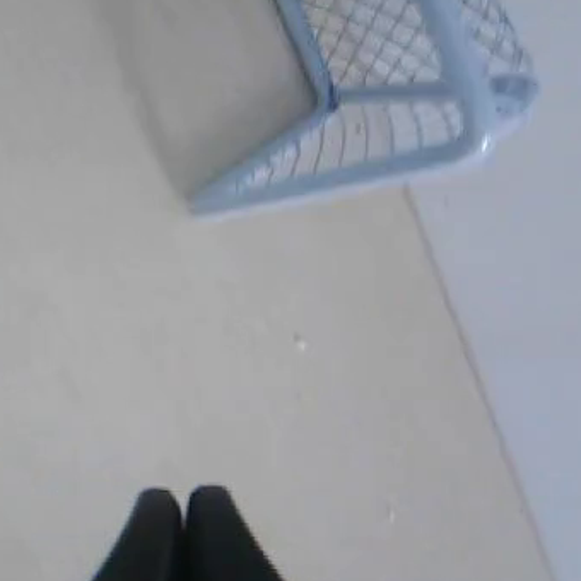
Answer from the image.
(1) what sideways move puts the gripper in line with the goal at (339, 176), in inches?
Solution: right 1.7
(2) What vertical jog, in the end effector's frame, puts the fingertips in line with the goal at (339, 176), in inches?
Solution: up 1.1
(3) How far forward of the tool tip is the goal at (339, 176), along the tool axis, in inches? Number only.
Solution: 5.2
